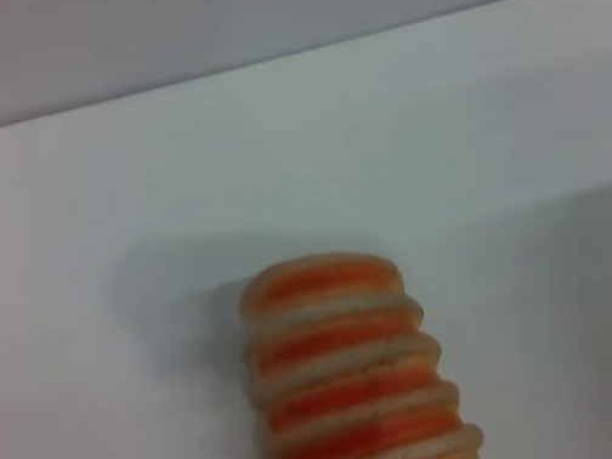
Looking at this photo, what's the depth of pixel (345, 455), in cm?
20.3 cm
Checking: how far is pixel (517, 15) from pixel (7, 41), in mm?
214 mm
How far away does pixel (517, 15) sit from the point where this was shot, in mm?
331 mm
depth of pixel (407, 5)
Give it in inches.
12.4 in
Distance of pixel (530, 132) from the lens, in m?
0.304 m
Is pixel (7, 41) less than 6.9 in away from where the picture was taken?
no
